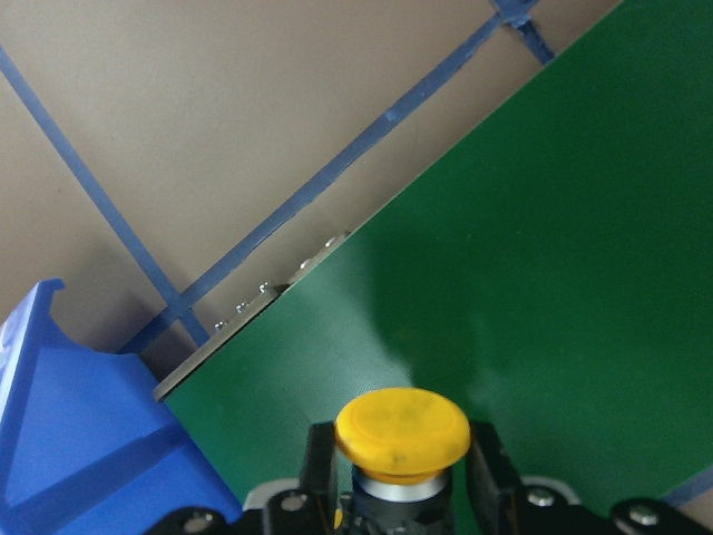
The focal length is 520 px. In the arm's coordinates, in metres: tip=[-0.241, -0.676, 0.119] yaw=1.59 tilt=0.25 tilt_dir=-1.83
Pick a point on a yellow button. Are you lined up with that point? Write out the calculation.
Yellow button: at (402, 435)
Going straight down, the gripper lands at: (399, 454)
Offset right in the image ≈ 0.004 m
Offset up in the image ≈ 0.014 m
Image right, in the arm's axes = (cos(yaw), sin(yaw)) = (cos(1.59), sin(1.59)) = (-0.019, 1.000)
Image up, in the arm's axes = (-sin(yaw), cos(yaw)) = (-1.000, -0.019)
Move = offset right × image right + offset up × image up = 0.004 × (-0.019, 1.000) + 0.014 × (-1.000, -0.019) = (-0.014, 0.004) m
Target = tip + move = (-0.241, -0.676) + (-0.014, 0.004) = (-0.255, -0.672) m
Distance to move = √((-0.014)² + 0.004²) = 0.015 m
Lined up (within 0.02 m)? 0.015 < 0.02, so yes
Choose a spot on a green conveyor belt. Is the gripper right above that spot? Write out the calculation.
Green conveyor belt: at (530, 284)
Going straight down, the gripper lands at: (399, 454)
Offset right in the image ≈ 0.043 m
Offset up in the image ≈ 0.050 m
Image right, in the arm's axes = (cos(yaw), sin(yaw)) = (cos(1.59), sin(1.59)) = (-0.019, 1.000)
Image up, in the arm's axes = (-sin(yaw), cos(yaw)) = (-1.000, -0.019)
Move = offset right × image right + offset up × image up = 0.043 × (-0.019, 1.000) + 0.050 × (-1.000, -0.019) = (-0.051, 0.042) m
Target = tip + move = (-0.241, -0.676) + (-0.051, 0.042) = (-0.292, -0.634) m
Distance to move = √((-0.051)² + 0.042²) = 0.066 m
Lined up (within 0.02 m)? 0.066 ≥ 0.02, so no
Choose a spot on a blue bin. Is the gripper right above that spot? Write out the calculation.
Blue bin: at (97, 459)
Going straight down, the gripper lands at: (399, 454)
Offset right in the image ≈ -0.137 m
Offset up in the image ≈ -0.025 m
Image right, in the arm's axes = (cos(yaw), sin(yaw)) = (cos(1.59), sin(1.59)) = (-0.019, 1.000)
Image up, in the arm's axes = (-sin(yaw), cos(yaw)) = (-1.000, -0.019)
Move = offset right × image right + offset up × image up = -0.137 × (-0.019, 1.000) + (-0.025) × (-1.000, -0.019) = (0.028, -0.137) m
Target = tip + move = (-0.241, -0.676) + (0.028, -0.137) = (-0.213, -0.813) m
Distance to move = √(0.028² + (-0.137)²) = 0.140 m
Lined up (within 0.02 m)? 0.140 ≥ 0.02, so no
